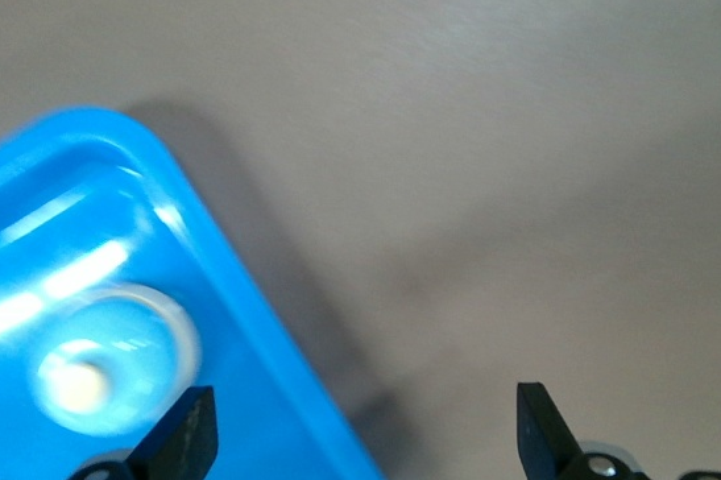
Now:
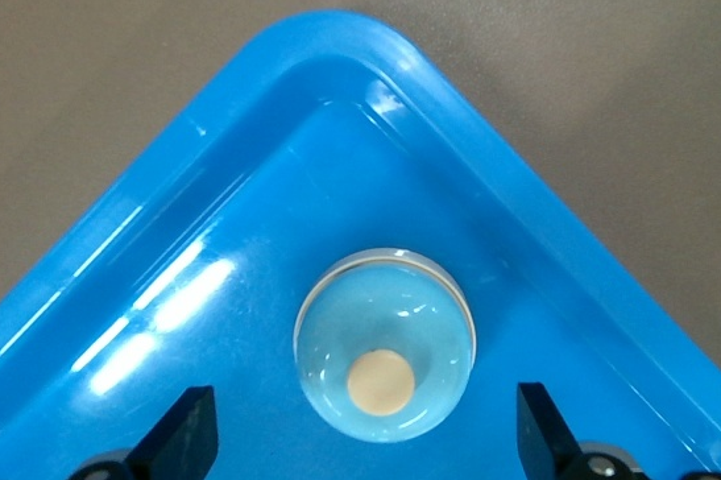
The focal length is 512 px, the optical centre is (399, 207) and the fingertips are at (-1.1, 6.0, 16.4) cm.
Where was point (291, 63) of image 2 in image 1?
[74, 140]
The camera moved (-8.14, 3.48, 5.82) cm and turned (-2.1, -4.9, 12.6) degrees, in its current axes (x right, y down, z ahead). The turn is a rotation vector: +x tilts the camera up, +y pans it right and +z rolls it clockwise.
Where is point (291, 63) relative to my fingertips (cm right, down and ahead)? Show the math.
Match in image 1: (74, 140)
Lens distortion: small
Without the rotation = (74, 140) rotated by (2.1, 4.9, -12.6) degrees = (123, 189)
Parallax in x = 123 − 291 = -168 px
Pixels from centre = 123 − 399 = -276 px
Depth = (focal length × move right − pixels from centre × move ahead) / parallax = (512 × (-8.14) − (-276) × 5.82) / (-168) = (-4167.68 − (-1606.32)) / (-168) = -2561.36 / (-168) = 15.2 cm
Right of the camera = (x − centre x) × depth / focal length = (291 − 399) × 15.2 / 512 = -3.2 cm
Down from the camera = (y − centre y) × depth / focal length = (63 − 207) × 15.2 / 512 = -4.3 cm
From the fingertips = (right, down, depth) − fingertips = (-3.2, -4.3, 15.2) − (-1.1, 6.0, 16.4) = (-2.1, -10.3, -1.2) cm
Between the fingers? no
